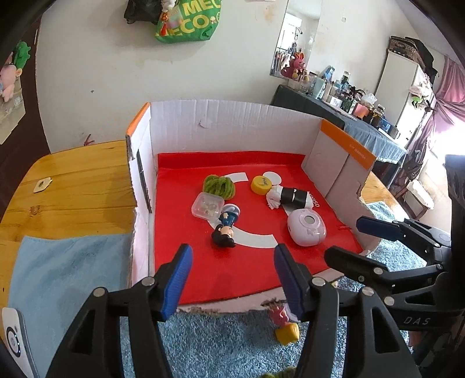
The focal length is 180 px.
> Tearing strips off a print of this image starting at its bottom, which of the yellow-and-pink toy or the black-and-white roll is torn away first?
The yellow-and-pink toy
> If a background remover erased everything farther away than the nearer of the black-and-white roll and the yellow-and-pink toy, would the black-and-white roll survive?
No
